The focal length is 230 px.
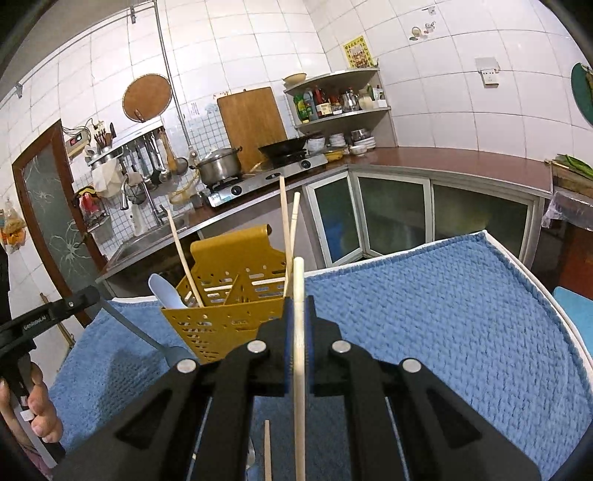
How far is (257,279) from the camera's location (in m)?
0.276

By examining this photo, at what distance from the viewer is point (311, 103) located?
1.493 meters

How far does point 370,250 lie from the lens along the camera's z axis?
148.5 centimetres

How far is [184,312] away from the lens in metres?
0.212

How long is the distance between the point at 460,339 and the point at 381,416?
0.843 ft

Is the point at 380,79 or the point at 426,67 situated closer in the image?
the point at 426,67

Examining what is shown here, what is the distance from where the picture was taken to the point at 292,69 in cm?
148.4

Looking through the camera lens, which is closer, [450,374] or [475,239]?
[450,374]

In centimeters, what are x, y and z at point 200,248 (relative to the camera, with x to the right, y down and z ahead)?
(-11.8, 0.7, 26.3)

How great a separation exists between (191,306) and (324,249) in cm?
115.6

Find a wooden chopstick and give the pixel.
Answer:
(298, 333)

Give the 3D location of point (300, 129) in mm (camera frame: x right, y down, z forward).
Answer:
(22, -906, 1666)

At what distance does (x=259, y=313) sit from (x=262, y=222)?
1038mm

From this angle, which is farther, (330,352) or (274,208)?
(274,208)

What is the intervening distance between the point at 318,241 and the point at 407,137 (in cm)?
101.2

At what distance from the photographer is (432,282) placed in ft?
1.034

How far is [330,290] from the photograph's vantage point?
37.7 cm

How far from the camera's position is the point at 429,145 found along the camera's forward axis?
1.263 meters
